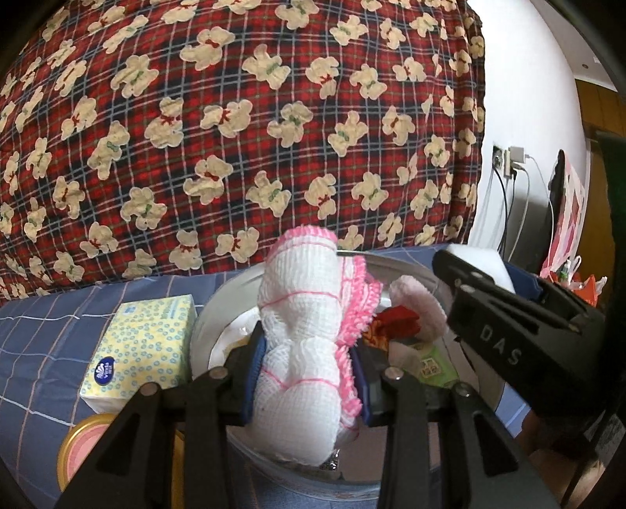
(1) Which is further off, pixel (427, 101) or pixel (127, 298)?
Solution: pixel (427, 101)
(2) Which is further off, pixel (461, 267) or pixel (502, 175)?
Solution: pixel (502, 175)
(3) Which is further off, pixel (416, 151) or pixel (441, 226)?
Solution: pixel (441, 226)
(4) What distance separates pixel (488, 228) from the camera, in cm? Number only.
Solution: 59.5
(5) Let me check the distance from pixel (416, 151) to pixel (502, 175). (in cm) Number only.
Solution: 43.7
